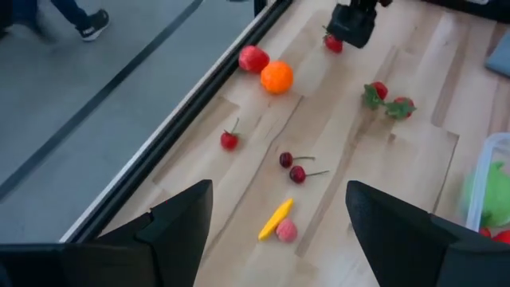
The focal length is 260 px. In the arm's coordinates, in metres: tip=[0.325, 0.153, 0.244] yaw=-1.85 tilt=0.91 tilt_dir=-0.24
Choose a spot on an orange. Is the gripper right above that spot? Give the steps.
Orange: pixel (276, 78)
Spot straight below the gripper: (276, 266)
Offset right in the image ≈ 0.011 m
Offset up in the image ≈ 0.261 m
Image right, in the arm's axes = (cos(yaw), sin(yaw)) = (cos(-1.85), sin(-1.85)) = (-0.276, -0.961)
Image up, in the arm's axes = (-sin(yaw), cos(yaw)) = (0.961, -0.276)
Move = offset right × image right + offset up × image up = 0.011 × (-0.276, -0.961) + 0.261 × (0.961, -0.276) = (0.248, -0.083) m
New position = tip + move = (0.325, 0.153) + (0.248, -0.083) = (0.573, 0.070) m
Length of the move = √(0.248² + (-0.083)²) = 0.262 m
Lined up (within 0.02 m)? 0.262 ≥ 0.02, so no
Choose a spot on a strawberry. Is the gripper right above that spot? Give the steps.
Strawberry: pixel (401, 108)
Spot straight below the gripper: (276, 266)
Offset right in the image ≈ 0.189 m
Offset up in the image ≈ 0.202 m
Image right, in the arm's axes = (cos(yaw), sin(yaw)) = (cos(-1.85), sin(-1.85)) = (-0.276, -0.961)
Image up, in the arm's axes = (-sin(yaw), cos(yaw)) = (0.961, -0.276)
Move = offset right × image right + offset up × image up = 0.189 × (-0.276, -0.961) + 0.202 × (0.961, -0.276) = (0.142, -0.237) m
New position = tip + move = (0.325, 0.153) + (0.142, -0.237) = (0.467, -0.084) m
Length of the move = √(0.142² + (-0.237)²) = 0.276 m
Lined up (within 0.02 m)? 0.276 ≥ 0.02, so no
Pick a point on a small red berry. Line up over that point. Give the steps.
Small red berry: pixel (285, 156)
Spot straight below the gripper: (276, 266)
Offset right in the image ≈ 0.017 m
Offset up in the image ≈ 0.135 m
Image right, in the arm's axes = (cos(yaw), sin(yaw)) = (cos(-1.85), sin(-1.85)) = (-0.276, -0.961)
Image up, in the arm's axes = (-sin(yaw), cos(yaw)) = (0.961, -0.276)
Move = offset right × image right + offset up × image up = 0.017 × (-0.276, -0.961) + 0.135 × (0.961, -0.276) = (0.125, -0.054) m
New position = tip + move = (0.325, 0.153) + (0.125, -0.054) = (0.450, 0.099) m
Length of the move = √(0.125² + (-0.054)²) = 0.136 m
Lined up to begin with (within 0.02 m)? 0.136 ≥ 0.02, so no
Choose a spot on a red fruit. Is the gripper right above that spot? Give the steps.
Red fruit: pixel (253, 58)
Spot straight below the gripper: (276, 266)
Offset right in the image ≈ -0.024 m
Offset up in the image ≈ 0.303 m
Image right, in the arm's axes = (cos(yaw), sin(yaw)) = (cos(-1.85), sin(-1.85)) = (-0.276, -0.961)
Image up, in the arm's axes = (-sin(yaw), cos(yaw)) = (0.961, -0.276)
Move = offset right × image right + offset up × image up = -0.024 × (-0.276, -0.961) + 0.303 × (0.961, -0.276) = (0.298, -0.061) m
New position = tip + move = (0.325, 0.153) + (0.298, -0.061) = (0.623, 0.092) m
Length of the move = √(0.298² + (-0.061)²) = 0.304 m
Lined up (within 0.02 m)? 0.304 ≥ 0.02, so no
